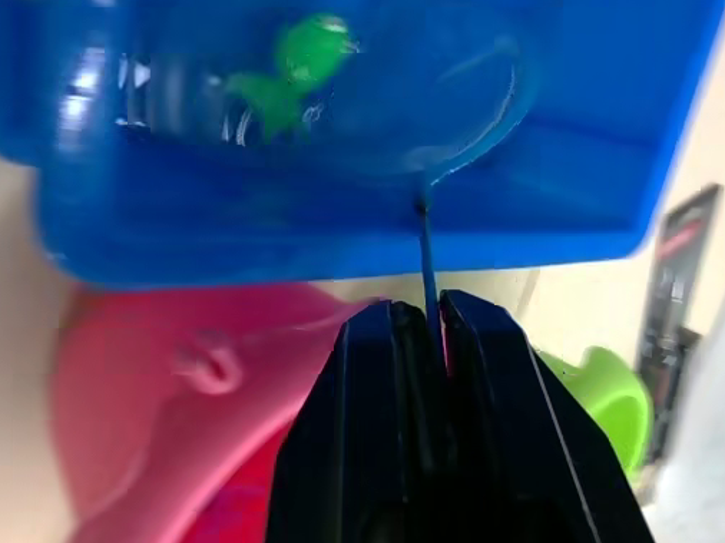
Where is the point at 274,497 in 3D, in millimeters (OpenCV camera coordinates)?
(-9, 24, 60)

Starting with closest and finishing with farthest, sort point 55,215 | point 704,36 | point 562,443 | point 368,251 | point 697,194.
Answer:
point 562,443 < point 55,215 < point 368,251 < point 704,36 < point 697,194

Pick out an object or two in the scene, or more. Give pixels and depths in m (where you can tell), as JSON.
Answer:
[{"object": "green fish", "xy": [297, 66], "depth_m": 0.156}, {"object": "net", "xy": [409, 101]}]

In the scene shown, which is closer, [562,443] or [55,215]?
[562,443]

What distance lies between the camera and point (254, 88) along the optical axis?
0.155 metres

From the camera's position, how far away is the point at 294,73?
0.158m

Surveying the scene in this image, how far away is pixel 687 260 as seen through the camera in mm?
464

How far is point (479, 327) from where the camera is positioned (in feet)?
0.246

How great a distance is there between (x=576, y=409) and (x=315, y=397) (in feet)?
0.100

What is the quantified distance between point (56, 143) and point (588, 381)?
0.719ft

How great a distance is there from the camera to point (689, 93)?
0.189 metres

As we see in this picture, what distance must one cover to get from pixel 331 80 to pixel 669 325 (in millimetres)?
447

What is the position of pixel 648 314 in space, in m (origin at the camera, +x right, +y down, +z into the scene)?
(0.236, 0.036, 0.456)

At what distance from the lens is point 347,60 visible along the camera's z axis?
0.553 feet

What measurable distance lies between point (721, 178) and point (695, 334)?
168 mm

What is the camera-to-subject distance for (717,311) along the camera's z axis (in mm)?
546

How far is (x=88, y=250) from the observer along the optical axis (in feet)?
0.283

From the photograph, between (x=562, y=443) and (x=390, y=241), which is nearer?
(x=562, y=443)
